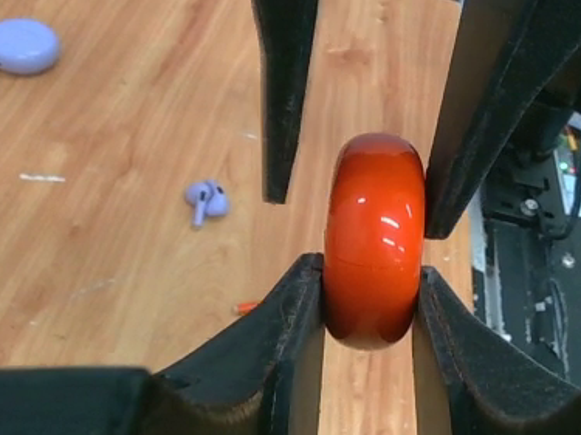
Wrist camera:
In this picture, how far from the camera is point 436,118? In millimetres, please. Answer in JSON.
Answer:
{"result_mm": 523}
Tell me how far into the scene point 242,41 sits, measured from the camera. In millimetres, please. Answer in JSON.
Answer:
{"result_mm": 539}
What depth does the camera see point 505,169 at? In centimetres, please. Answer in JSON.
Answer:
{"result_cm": 48.4}
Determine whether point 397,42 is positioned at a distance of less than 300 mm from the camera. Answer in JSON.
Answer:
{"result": false}
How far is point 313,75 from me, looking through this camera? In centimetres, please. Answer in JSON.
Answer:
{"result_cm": 52.8}
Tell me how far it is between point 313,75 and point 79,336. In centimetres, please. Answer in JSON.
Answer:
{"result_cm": 29.3}
